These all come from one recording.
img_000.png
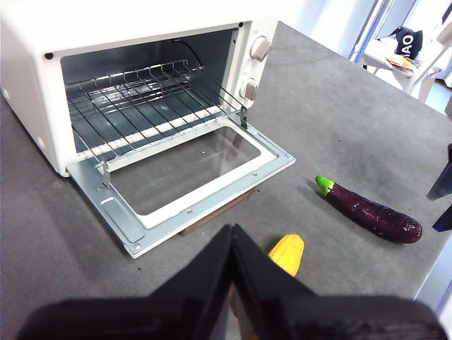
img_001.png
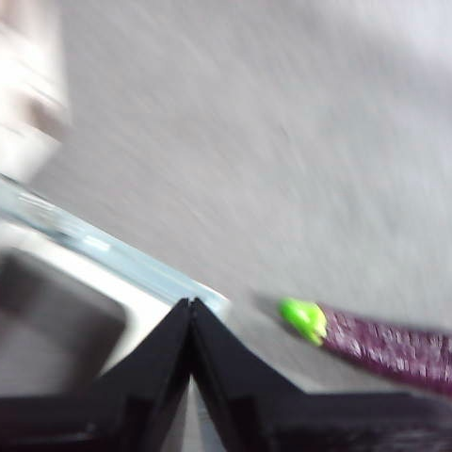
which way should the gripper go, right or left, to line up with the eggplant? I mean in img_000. Right
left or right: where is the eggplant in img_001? Right
